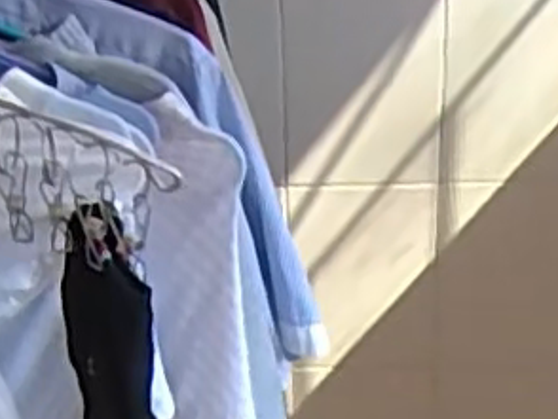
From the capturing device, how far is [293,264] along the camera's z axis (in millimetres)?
813

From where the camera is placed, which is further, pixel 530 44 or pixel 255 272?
pixel 530 44

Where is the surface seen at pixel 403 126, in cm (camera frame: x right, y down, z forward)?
(15.6, -10.5, 147.8)

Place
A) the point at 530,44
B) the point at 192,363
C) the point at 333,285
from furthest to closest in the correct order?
the point at 333,285 → the point at 530,44 → the point at 192,363

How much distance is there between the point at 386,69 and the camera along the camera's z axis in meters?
1.441

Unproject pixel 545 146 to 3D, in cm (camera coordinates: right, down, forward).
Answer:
(32.9, -7.7, 146.6)

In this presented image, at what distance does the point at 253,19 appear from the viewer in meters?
1.403

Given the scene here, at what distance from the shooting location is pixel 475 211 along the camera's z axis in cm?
149.6

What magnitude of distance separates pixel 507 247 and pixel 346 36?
0.358 meters

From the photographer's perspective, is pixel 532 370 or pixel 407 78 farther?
pixel 532 370

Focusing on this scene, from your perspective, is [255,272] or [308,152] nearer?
[255,272]

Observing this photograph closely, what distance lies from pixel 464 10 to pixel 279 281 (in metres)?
0.704

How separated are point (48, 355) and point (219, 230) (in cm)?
13.3

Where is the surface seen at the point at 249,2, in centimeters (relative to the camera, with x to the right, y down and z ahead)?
(-3.6, -24.9, 138.9)

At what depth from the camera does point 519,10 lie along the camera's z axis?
55.17 inches

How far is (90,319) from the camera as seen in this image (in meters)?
0.631

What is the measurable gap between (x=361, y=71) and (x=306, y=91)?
73 mm

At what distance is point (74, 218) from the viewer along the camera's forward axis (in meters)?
0.597

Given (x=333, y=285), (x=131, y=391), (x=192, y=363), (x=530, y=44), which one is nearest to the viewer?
(x=131, y=391)

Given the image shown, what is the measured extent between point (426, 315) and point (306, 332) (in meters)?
0.765

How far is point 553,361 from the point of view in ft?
5.330

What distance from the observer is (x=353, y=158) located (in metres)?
1.494

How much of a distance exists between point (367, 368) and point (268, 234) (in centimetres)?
84.6
